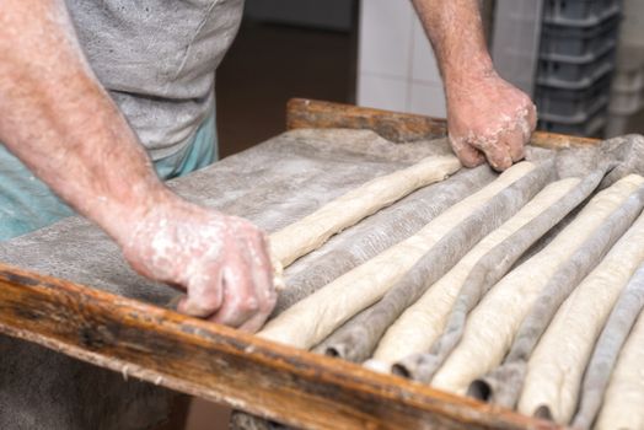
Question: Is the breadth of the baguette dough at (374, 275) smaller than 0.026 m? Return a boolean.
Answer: False

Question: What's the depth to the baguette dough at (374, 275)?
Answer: Approximately 1.9 m.

